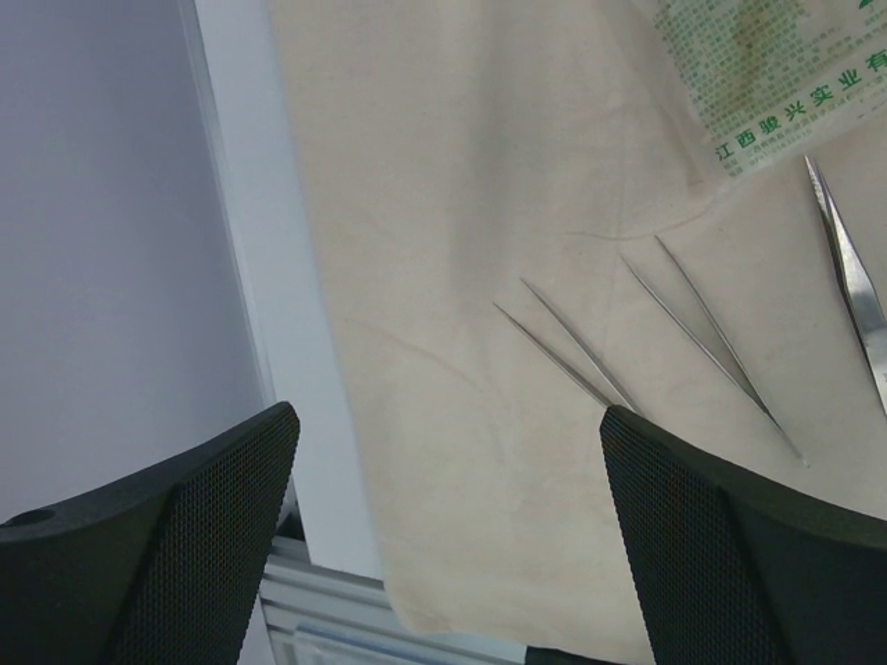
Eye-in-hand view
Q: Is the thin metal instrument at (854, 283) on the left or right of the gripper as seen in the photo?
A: Right
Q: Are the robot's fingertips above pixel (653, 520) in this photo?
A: Yes
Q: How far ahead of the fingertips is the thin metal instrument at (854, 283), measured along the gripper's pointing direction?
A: 7.4 centimetres
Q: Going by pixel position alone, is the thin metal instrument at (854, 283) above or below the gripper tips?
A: Above
